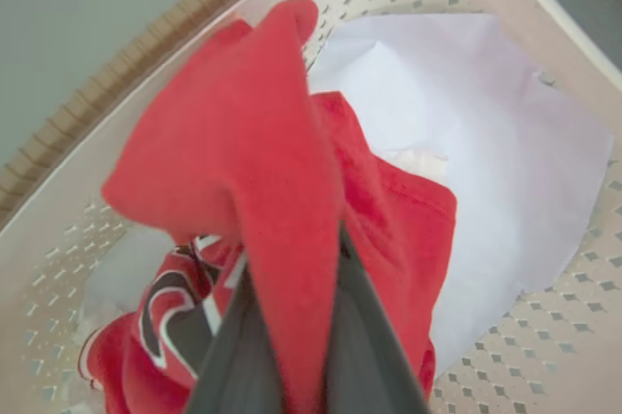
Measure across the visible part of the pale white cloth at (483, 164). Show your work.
True size ≈ 17.5 cm
Endpoints: (417, 14), (539, 289)
Apparent size = sqrt((539 - 417)^2 + (289 - 14)^2) = 301 px
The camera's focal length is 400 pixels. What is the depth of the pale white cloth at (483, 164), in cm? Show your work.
Depth = focal length * true size / apparent size = 400 * 17.5 / 301 = 23.3 cm
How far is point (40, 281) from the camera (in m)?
0.175
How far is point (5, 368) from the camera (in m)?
0.156
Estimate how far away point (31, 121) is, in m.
0.287
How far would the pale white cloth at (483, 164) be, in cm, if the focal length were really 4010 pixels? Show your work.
Depth = focal length * true size / apparent size = 4010 * 17.5 / 301 = 233.1 cm
